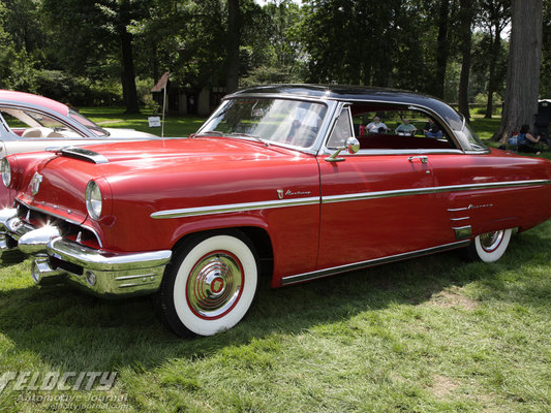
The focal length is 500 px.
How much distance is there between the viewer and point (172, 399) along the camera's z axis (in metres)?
2.64

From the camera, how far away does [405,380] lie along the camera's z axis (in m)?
2.94

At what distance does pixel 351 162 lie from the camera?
3870mm

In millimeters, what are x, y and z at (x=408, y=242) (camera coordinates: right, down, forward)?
(1131, 302, 4243)

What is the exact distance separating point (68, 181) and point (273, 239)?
4.55 ft

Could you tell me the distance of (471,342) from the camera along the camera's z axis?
3.46 meters

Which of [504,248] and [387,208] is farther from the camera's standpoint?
[504,248]

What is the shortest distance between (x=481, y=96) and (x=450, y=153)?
252ft

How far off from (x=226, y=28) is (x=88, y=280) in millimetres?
23165

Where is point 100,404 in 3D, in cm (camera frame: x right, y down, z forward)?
(-90, 102, 255)

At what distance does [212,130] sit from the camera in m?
4.68

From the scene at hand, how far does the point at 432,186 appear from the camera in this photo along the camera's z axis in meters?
4.31

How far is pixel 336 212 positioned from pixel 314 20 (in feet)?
77.4

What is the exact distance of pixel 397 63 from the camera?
80.3ft

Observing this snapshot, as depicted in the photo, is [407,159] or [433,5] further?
[433,5]

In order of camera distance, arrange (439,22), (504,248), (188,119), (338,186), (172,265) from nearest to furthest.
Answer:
(172,265) < (338,186) < (504,248) < (439,22) < (188,119)

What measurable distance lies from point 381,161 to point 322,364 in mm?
1782

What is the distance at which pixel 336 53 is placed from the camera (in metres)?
24.6

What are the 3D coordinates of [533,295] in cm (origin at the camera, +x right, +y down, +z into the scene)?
(225, 78, 436)

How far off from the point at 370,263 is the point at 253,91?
189cm

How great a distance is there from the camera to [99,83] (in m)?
44.5

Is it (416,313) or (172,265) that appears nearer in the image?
(172,265)

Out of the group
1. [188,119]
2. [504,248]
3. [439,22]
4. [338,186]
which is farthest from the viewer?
[188,119]
